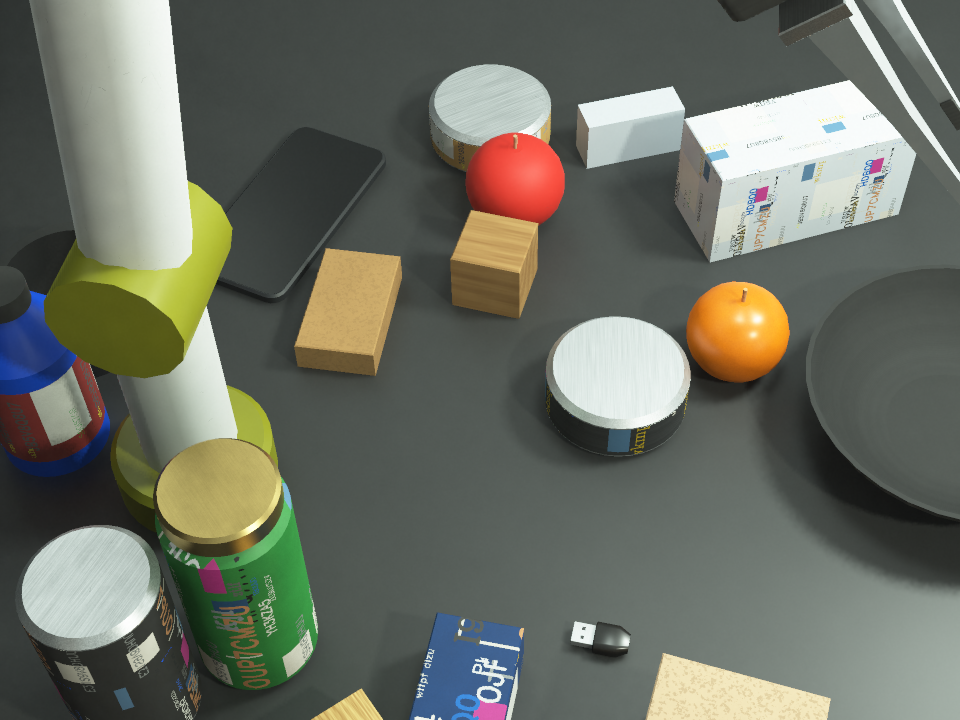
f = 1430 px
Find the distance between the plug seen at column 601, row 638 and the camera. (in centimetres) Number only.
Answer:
75.7
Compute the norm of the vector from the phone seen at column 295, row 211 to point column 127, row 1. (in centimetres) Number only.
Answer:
41.8
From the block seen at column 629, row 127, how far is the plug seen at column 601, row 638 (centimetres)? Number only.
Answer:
37.9
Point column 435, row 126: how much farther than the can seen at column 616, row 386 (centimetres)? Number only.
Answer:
15.3
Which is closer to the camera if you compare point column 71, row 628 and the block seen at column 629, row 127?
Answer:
point column 71, row 628
